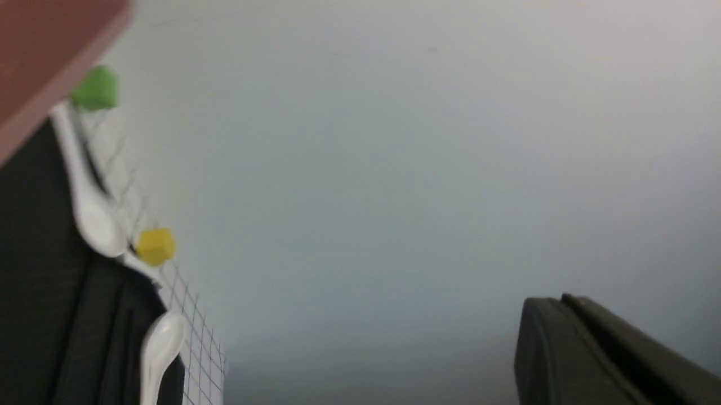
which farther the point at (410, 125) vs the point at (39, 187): the point at (410, 125)
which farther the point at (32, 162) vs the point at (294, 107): the point at (294, 107)
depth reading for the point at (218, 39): 0.499 metres
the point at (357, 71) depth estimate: 0.525 metres
